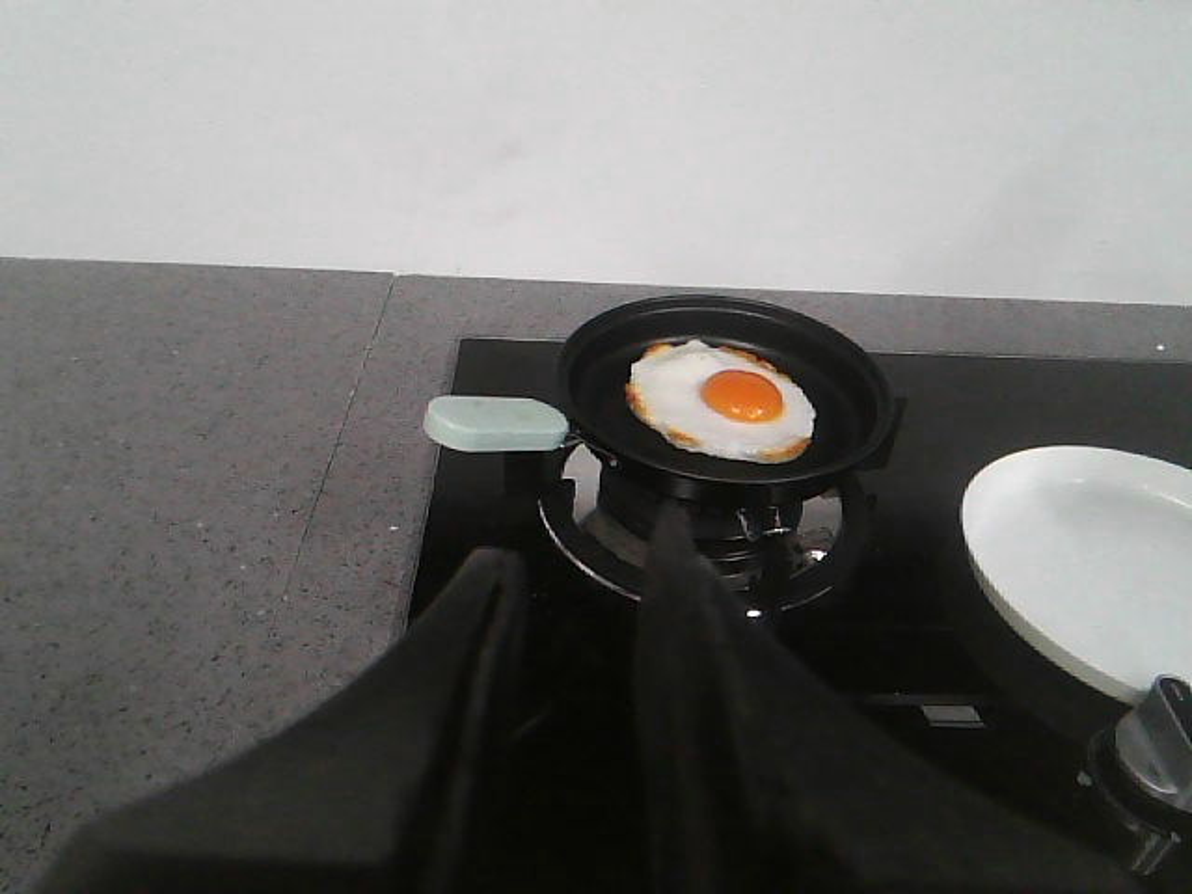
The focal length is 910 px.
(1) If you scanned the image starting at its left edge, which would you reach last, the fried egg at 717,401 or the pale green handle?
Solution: the fried egg
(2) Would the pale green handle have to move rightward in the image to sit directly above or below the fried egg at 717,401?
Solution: yes
